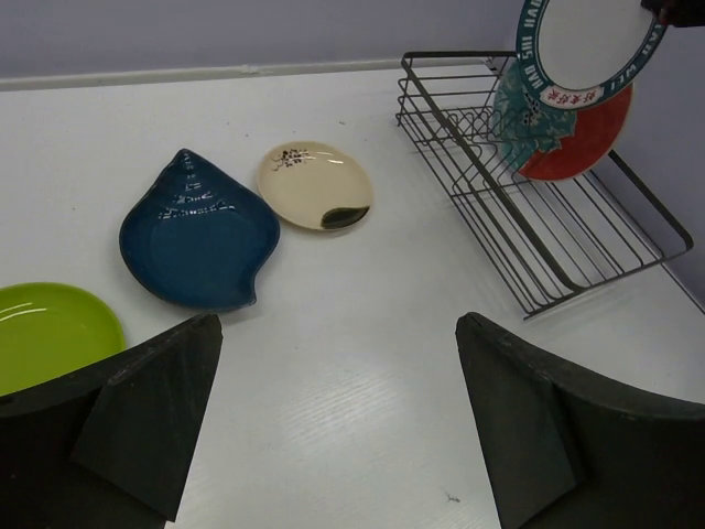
I need the distance between the fingertips and the lime-green plate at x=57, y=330. Answer in inches.
Answer:
approximately 14.1 in
